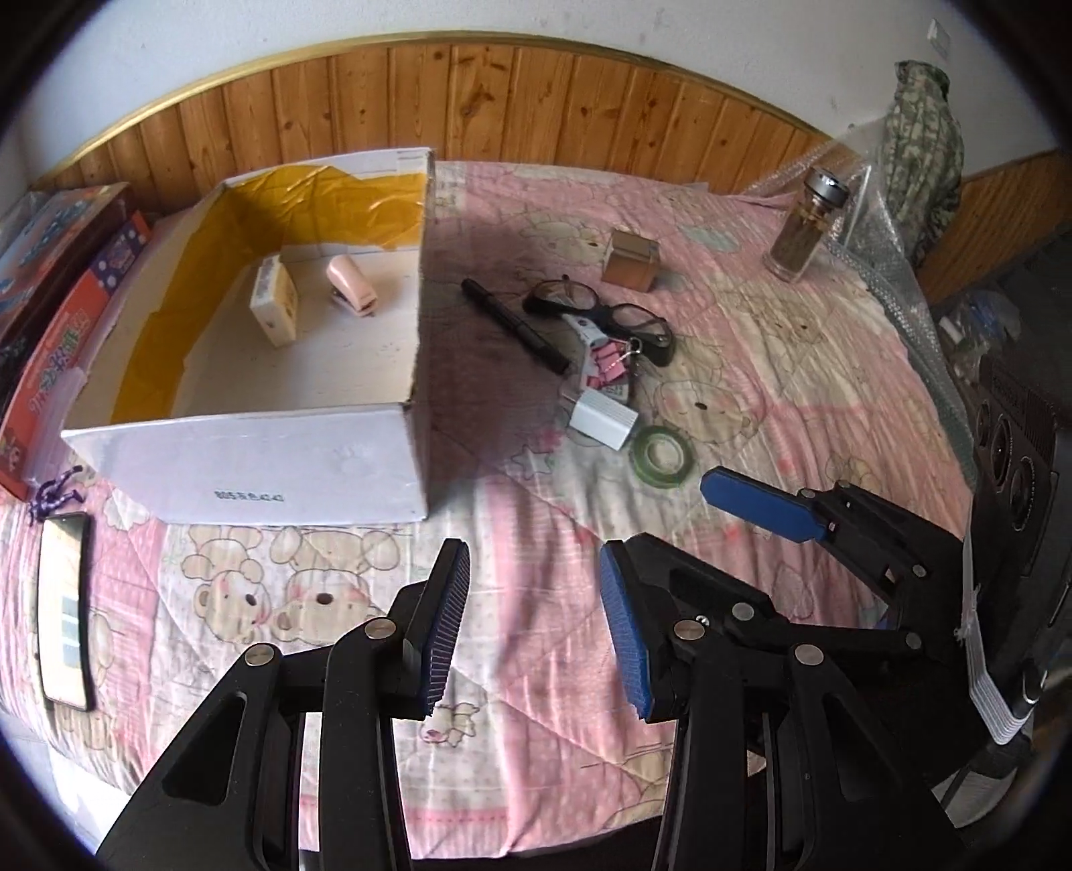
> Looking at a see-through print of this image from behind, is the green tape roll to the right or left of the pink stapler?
Left
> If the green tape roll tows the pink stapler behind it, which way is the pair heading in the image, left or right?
Right
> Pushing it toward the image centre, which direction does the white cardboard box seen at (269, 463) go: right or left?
Right
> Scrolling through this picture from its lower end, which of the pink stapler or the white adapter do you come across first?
The white adapter
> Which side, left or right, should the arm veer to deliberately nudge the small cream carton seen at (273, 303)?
Left
